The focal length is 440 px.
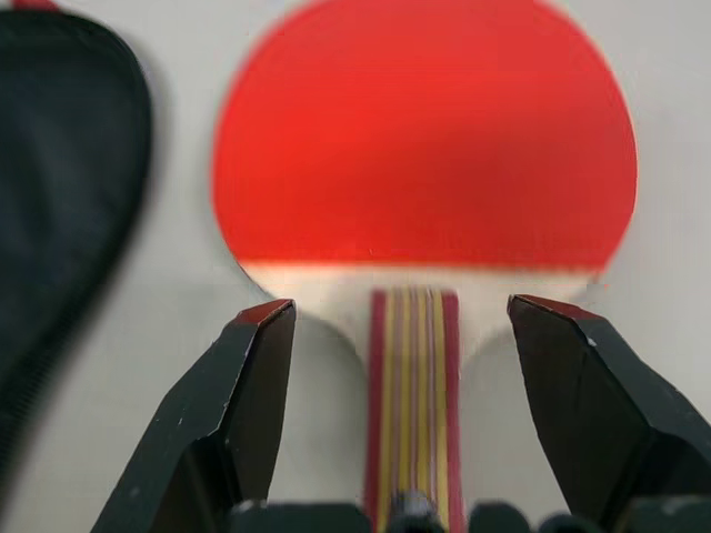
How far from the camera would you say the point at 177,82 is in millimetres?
181

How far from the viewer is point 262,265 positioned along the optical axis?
0.144 metres

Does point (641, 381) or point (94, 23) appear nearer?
point (641, 381)

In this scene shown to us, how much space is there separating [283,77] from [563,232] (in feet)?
0.378

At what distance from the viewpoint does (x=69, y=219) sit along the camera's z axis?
160mm

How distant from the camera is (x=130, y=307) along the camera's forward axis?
149mm

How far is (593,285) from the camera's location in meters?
0.133

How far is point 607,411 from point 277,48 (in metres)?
0.164

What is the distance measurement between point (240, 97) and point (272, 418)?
128mm

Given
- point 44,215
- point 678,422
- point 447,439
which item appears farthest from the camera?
point 44,215

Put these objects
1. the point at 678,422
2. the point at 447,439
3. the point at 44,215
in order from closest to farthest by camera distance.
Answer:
1. the point at 678,422
2. the point at 447,439
3. the point at 44,215

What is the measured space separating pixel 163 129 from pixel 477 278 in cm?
13.3

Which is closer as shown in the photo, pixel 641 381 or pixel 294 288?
pixel 641 381

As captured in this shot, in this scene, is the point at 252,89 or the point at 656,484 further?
the point at 252,89

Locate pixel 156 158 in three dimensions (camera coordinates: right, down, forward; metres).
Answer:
(-0.075, -0.042, 0.170)

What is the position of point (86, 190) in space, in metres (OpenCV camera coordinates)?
(-0.100, -0.029, 0.164)

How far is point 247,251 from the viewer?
0.479 ft

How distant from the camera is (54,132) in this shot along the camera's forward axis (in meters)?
0.175

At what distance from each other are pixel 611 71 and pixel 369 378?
13.5 centimetres

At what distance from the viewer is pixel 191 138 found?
17.1 cm

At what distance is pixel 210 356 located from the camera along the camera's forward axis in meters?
0.071

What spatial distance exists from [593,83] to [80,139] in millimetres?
193

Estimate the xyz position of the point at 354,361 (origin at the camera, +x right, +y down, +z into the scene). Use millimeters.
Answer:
(2, 29, 134)
